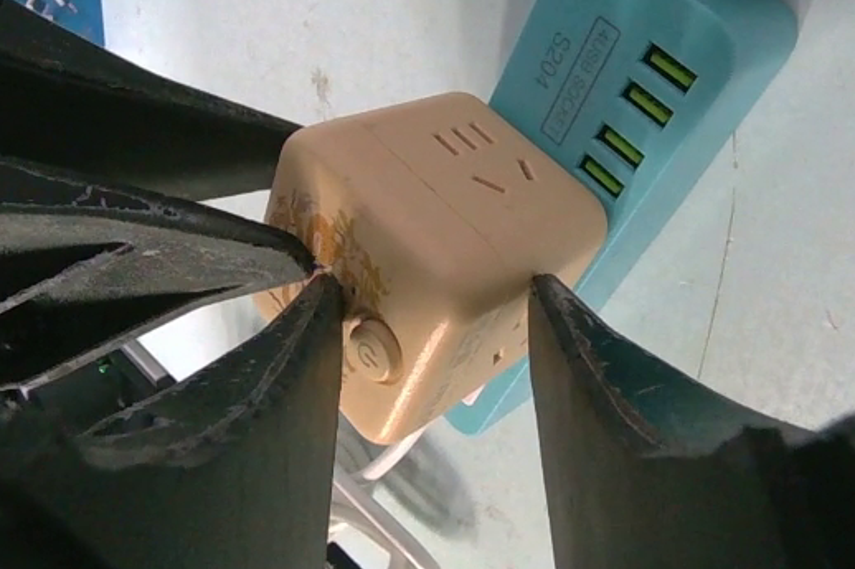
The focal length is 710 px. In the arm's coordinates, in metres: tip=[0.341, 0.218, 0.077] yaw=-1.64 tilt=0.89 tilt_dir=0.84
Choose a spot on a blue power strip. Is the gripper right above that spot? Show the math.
Blue power strip: pixel (656, 40)
Spot straight below the gripper: (438, 287)
Gap right in the picture ≈ 0.021 m
Gap up in the picture ≈ 0.048 m
Picture right, in the arm's axes = (cos(yaw), sin(yaw)) = (cos(-1.64), sin(-1.64)) = (-0.069, -0.998)
Picture up, in the arm's axes = (-sin(yaw), cos(yaw)) = (0.998, -0.069)
Move = gap right × picture right + gap up × picture up = 0.021 × (-0.069, -0.998) + 0.048 × (0.998, -0.069) = (0.046, -0.024) m
Target = tip + move = (0.341, 0.218) + (0.046, -0.024) = (0.387, 0.194) m
Distance to move = √(0.046² + (-0.024)²) = 0.052 m
Lined up (within 0.02 m)? 0.052 ≥ 0.02, so no
